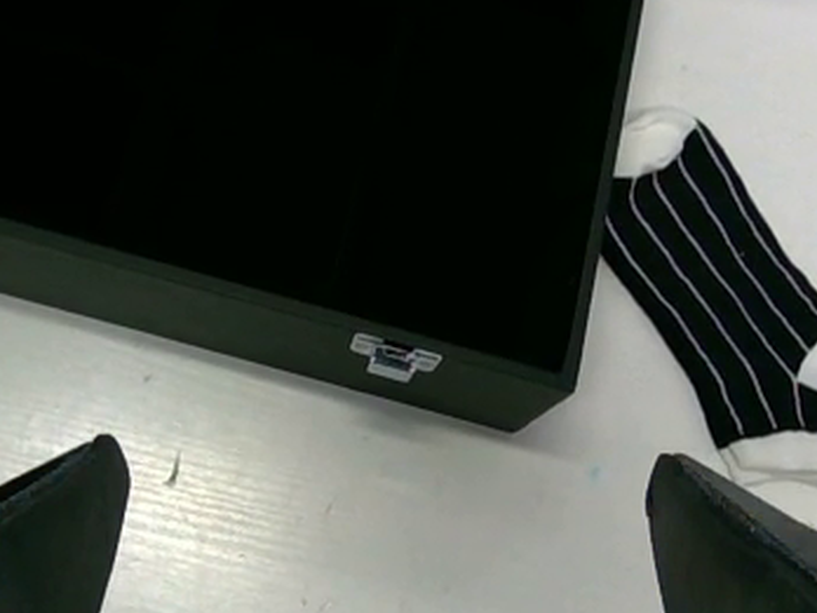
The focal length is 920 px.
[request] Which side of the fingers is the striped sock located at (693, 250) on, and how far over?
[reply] 13.0 cm right.
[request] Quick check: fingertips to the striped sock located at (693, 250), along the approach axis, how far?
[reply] 23.3 cm.
